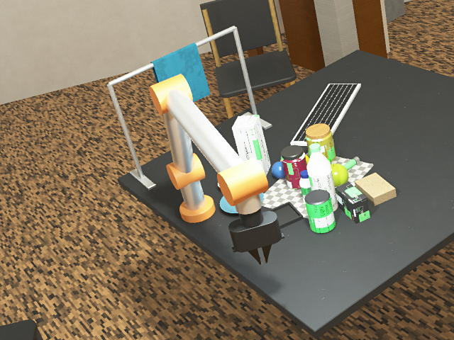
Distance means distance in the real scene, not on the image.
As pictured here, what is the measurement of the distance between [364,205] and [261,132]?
0.47 metres

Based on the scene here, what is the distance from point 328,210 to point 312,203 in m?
0.05

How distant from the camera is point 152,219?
3.97m

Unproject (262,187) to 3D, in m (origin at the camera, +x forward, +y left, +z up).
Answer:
(1.693, -0.083, -0.040)

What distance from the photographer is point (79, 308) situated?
3.47 metres

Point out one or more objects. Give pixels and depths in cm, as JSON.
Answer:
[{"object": "can", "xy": [320, 211], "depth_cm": 205.2}, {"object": "bottle", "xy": [321, 173], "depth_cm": 209.8}]

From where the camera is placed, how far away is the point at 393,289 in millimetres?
3094

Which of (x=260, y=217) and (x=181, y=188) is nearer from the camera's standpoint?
(x=260, y=217)

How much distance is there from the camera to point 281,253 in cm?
206.7

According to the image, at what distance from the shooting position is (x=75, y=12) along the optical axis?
5.53m

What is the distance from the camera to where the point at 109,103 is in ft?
17.67

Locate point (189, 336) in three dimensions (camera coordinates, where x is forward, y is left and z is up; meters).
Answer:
(3.136, 0.161, -0.720)

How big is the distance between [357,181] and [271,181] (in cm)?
30.2

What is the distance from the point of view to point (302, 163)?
7.437ft

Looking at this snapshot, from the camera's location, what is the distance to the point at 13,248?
4.04m

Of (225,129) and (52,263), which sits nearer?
(225,129)

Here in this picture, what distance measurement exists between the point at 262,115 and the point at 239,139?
0.45 metres

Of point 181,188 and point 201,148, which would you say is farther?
point 181,188
